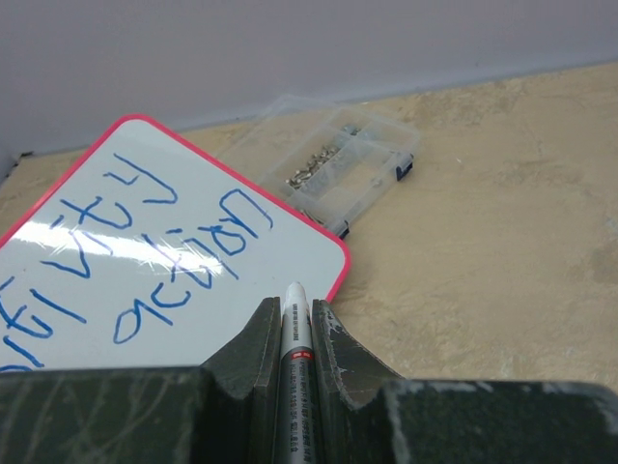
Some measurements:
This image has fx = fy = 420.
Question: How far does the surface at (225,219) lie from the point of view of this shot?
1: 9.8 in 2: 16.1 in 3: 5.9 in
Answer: 2

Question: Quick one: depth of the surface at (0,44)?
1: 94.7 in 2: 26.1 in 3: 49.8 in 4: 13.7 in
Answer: 2

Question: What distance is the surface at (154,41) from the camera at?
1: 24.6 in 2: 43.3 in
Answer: 1

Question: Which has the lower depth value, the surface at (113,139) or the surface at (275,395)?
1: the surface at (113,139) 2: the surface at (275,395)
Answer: 2

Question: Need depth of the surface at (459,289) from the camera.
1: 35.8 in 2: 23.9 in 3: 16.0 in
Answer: 3

